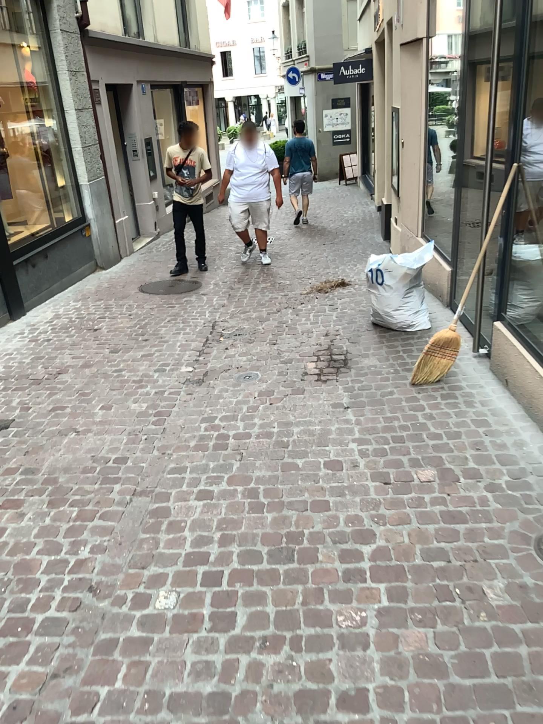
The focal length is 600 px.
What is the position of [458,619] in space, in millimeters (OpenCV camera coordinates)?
(616, 870, 1982)

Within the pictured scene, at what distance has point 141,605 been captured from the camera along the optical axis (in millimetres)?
2156

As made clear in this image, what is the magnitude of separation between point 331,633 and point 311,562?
0.35m

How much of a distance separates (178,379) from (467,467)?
6.86ft

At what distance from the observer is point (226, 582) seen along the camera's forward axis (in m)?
2.23

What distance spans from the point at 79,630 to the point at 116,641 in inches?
6.0

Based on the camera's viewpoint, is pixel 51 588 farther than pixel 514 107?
No

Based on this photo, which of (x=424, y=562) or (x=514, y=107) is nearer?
(x=424, y=562)

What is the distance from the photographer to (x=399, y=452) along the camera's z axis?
9.86 ft

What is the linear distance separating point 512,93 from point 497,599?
8.84 ft

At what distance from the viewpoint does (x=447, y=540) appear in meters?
2.35

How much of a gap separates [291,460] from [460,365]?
1533mm

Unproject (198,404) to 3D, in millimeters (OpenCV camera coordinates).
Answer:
(-450, 313, 3760)

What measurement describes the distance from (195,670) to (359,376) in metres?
2.40

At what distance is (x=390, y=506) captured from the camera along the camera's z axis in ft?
8.49

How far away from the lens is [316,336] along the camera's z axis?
4.75m

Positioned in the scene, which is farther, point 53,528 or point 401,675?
point 53,528

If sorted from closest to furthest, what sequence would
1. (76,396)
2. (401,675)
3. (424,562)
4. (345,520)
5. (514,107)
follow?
(401,675)
(424,562)
(345,520)
(514,107)
(76,396)

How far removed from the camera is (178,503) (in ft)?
9.02

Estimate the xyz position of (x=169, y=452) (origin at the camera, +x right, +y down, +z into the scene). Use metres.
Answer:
(-0.53, 0.52, 3.20)

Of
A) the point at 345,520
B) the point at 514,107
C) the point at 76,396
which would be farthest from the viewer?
the point at 76,396

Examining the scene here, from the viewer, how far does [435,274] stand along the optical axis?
15.1 ft

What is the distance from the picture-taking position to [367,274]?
4.65 m
